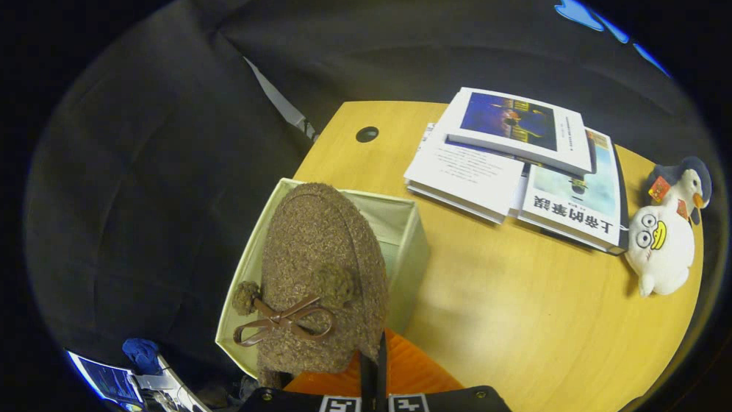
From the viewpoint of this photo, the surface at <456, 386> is 6.3cm away.
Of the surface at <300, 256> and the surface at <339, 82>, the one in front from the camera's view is the surface at <300, 256>.
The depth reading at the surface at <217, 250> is 77.9cm.
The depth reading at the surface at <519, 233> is 33.3cm.
